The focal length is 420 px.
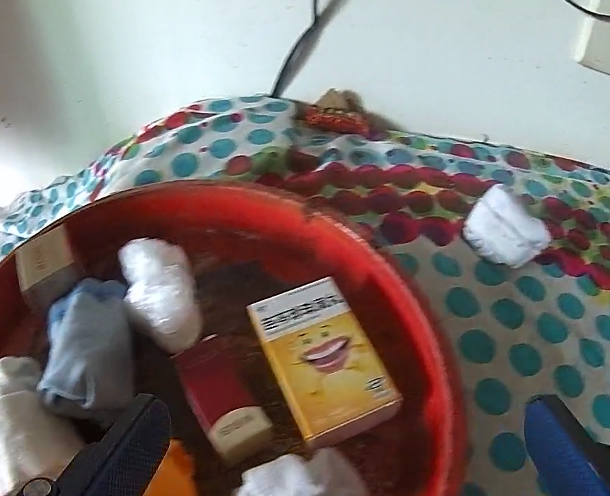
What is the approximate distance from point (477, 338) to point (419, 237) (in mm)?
92

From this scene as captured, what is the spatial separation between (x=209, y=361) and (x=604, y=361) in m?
0.260

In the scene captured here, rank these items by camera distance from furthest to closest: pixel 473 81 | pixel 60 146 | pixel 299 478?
1. pixel 60 146
2. pixel 473 81
3. pixel 299 478

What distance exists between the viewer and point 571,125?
0.371m

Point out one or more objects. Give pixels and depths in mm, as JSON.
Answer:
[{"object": "yellow box", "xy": [325, 360], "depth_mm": 212}, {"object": "red basin", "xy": [445, 380], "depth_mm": 193}]

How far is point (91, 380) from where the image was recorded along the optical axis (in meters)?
0.183

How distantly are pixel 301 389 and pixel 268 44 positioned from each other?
1.104 ft

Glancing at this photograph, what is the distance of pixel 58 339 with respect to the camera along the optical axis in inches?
8.05

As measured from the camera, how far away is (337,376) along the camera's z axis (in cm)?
20.5

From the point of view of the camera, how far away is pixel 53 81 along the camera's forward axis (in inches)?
18.10

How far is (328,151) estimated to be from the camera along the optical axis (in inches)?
15.16

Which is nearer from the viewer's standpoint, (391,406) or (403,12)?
(391,406)

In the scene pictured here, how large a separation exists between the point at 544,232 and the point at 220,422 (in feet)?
0.781

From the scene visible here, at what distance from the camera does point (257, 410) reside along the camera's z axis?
0.195 meters

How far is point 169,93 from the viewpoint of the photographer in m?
0.453

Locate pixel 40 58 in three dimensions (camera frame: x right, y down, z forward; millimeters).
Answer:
(-351, -251, 435)

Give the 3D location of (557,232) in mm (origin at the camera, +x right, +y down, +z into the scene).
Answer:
(218, -17, 321)

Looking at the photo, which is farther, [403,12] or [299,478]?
[403,12]
